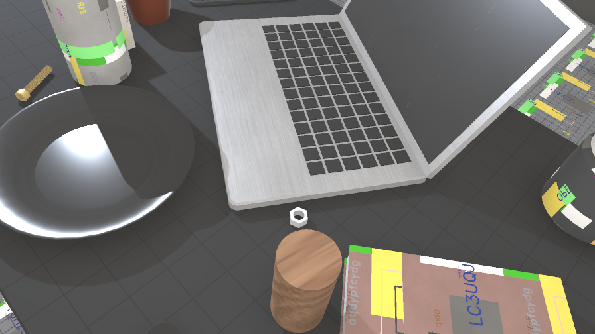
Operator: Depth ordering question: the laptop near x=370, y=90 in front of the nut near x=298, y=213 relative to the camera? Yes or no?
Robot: No
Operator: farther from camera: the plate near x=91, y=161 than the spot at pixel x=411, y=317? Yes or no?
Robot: Yes
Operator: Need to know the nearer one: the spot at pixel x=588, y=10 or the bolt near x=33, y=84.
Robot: The bolt near x=33, y=84
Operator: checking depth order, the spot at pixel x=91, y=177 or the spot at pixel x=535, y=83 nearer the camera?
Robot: The spot at pixel x=91, y=177
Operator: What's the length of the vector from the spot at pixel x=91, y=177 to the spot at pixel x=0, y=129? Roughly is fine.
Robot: 10 cm
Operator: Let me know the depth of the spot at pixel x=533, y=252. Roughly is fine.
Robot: 41 cm
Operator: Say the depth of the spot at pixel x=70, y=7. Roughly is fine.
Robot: 41 cm
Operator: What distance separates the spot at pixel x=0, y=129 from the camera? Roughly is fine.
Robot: 42 cm
